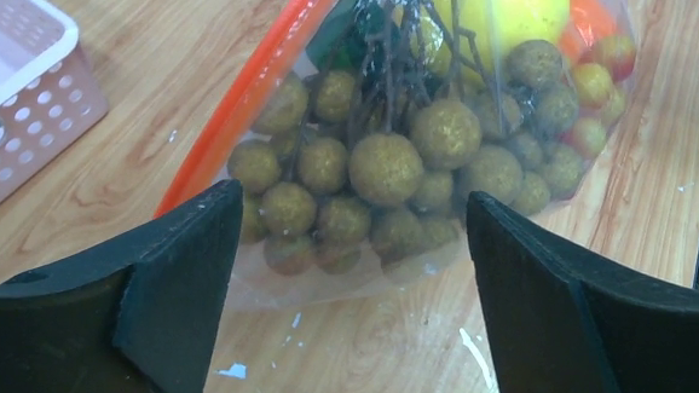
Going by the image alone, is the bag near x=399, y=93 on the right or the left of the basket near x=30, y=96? right
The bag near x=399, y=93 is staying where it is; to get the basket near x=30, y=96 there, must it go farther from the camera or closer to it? closer
